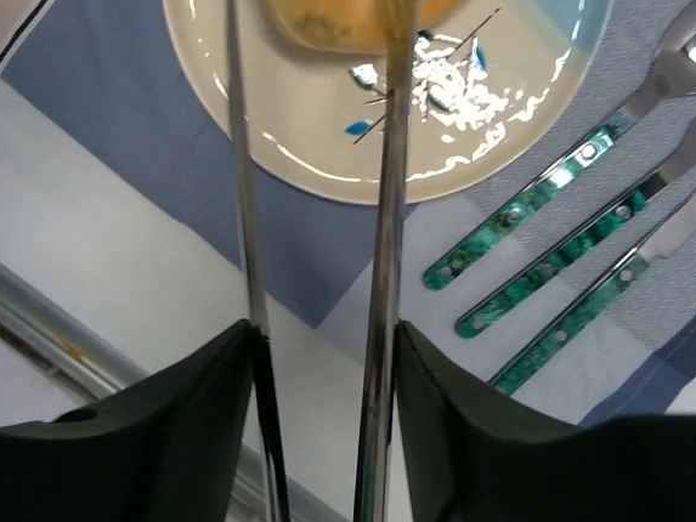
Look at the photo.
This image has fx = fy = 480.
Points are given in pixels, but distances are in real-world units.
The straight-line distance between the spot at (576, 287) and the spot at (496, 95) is 11 cm.
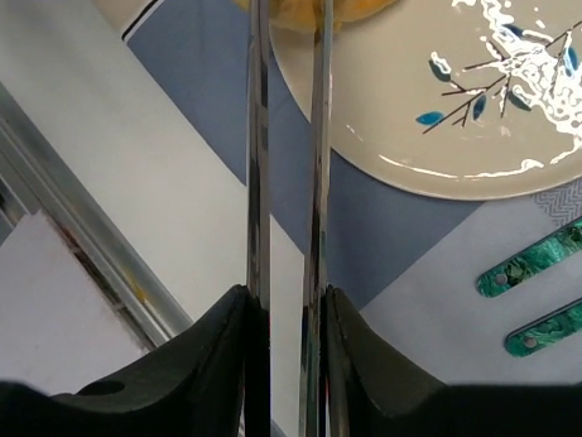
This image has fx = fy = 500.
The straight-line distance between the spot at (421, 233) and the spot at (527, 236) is 5 cm.
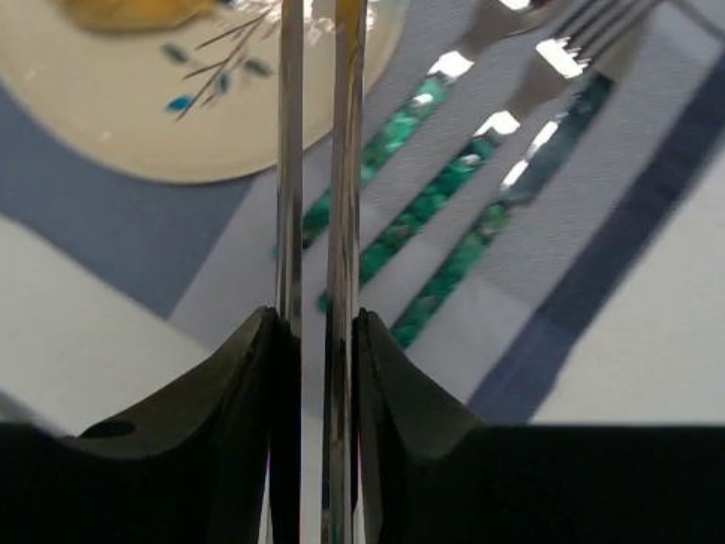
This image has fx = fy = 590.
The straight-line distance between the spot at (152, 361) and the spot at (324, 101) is 16 cm.
